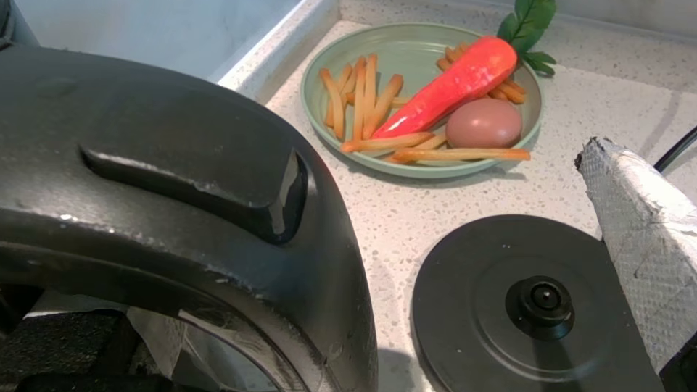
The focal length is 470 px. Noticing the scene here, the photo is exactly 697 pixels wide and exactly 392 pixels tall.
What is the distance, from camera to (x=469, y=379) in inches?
9.49

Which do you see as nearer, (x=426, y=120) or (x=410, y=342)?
(x=410, y=342)

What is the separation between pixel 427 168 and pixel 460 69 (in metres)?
0.100

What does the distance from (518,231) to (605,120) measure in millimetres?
165

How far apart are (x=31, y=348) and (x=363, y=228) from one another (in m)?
0.256

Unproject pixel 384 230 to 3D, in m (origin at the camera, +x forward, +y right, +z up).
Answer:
(0.320, 0.024, -0.023)

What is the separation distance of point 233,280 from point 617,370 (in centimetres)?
24.3

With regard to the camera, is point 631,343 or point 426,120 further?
point 426,120

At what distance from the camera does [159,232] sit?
0.207 ft

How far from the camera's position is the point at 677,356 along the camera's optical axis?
0.080 meters

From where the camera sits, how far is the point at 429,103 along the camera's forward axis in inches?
14.19

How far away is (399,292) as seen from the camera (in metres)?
0.291

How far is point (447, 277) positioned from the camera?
27.8 centimetres

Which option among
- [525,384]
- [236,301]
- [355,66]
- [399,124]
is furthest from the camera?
[355,66]

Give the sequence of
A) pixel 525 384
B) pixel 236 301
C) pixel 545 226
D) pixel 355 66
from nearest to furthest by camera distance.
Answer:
pixel 236 301, pixel 525 384, pixel 545 226, pixel 355 66

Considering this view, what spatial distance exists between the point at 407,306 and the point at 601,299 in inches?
4.37

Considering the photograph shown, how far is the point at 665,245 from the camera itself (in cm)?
8.4

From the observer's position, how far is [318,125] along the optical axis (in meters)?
0.361

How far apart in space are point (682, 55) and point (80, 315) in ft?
1.589

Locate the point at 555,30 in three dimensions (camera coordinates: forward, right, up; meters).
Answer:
(0.423, 0.193, 0.154)

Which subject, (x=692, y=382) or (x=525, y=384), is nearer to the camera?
(x=692, y=382)

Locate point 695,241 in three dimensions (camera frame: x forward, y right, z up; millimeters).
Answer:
(81, 62, -8)

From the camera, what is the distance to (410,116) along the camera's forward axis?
0.359m
